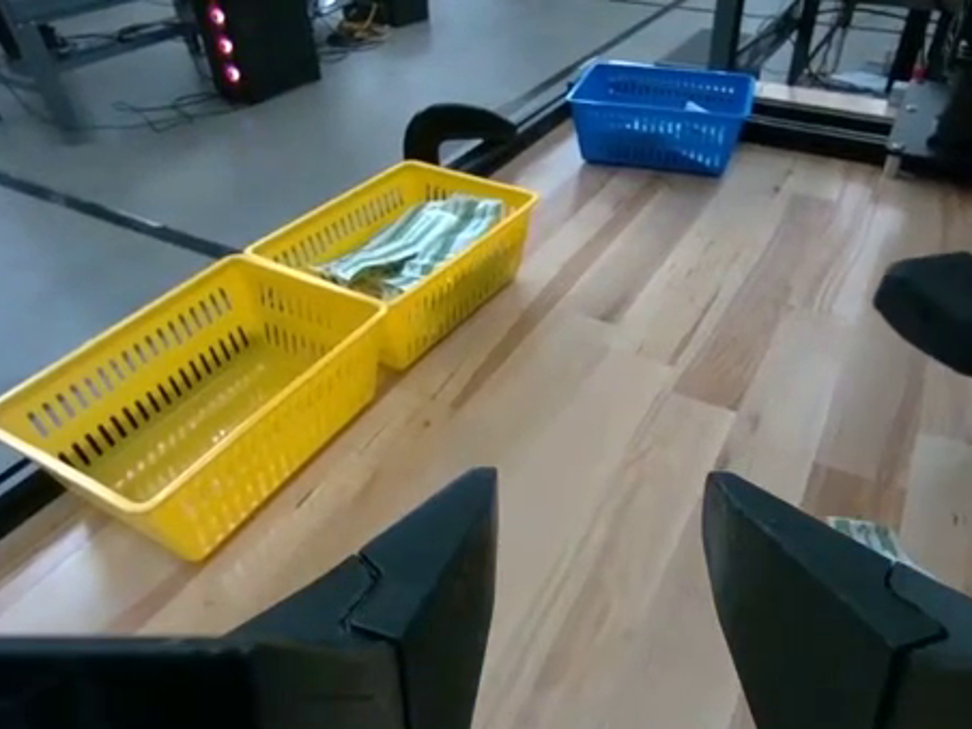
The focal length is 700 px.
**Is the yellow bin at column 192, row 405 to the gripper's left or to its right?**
left

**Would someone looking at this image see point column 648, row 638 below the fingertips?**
yes

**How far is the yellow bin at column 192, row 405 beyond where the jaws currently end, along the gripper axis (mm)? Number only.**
258

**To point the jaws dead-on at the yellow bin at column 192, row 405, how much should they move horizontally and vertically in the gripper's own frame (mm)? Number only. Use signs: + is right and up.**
(-203, -80)

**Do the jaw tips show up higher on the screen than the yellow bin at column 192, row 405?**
no

